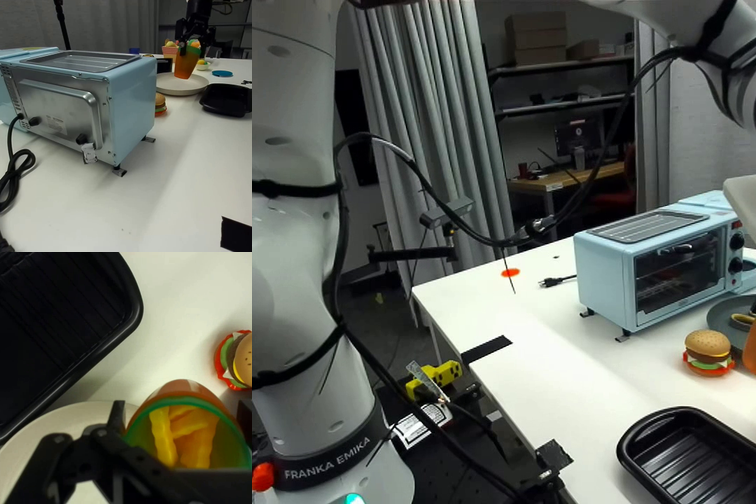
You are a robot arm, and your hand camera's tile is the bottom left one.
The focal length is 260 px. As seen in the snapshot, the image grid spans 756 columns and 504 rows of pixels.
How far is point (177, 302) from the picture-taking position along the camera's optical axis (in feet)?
1.048

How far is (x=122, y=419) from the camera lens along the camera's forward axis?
0.446 ft

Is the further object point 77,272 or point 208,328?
point 208,328

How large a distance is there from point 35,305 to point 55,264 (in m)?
0.050

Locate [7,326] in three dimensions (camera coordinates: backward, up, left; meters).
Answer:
(-0.281, 0.056, 0.128)

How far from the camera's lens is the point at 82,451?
11.4 cm

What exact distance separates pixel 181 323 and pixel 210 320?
40 millimetres

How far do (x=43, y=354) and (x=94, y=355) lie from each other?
0.063 m

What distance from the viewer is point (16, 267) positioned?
0.910 ft

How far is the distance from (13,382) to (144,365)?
152mm

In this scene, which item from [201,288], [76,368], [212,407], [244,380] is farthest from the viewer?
[201,288]

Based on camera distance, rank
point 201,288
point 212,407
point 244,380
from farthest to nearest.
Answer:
point 201,288 > point 244,380 > point 212,407

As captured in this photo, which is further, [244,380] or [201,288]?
[201,288]

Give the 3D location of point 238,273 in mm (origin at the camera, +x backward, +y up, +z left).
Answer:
(-332, 137, -147)

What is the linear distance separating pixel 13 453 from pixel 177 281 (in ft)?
0.880

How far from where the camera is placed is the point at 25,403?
290 millimetres

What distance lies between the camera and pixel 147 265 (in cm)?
30.9

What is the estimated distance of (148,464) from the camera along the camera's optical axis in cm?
9.0

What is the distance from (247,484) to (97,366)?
235 mm

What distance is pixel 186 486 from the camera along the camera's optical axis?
7.7 centimetres

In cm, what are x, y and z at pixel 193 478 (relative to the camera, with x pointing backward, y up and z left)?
(-9.1, -3.6, -2.4)

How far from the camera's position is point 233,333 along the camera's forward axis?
0.313 metres

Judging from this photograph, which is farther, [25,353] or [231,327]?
[231,327]
